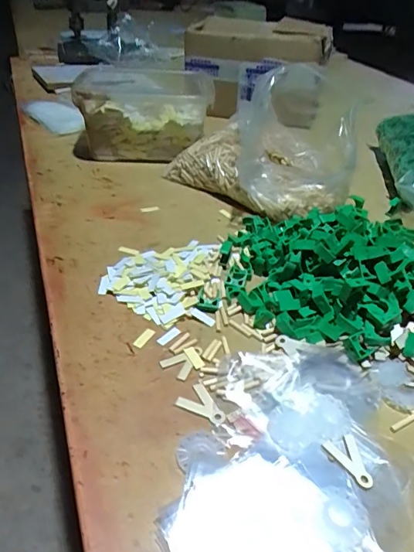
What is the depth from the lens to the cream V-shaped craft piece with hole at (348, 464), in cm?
35.7
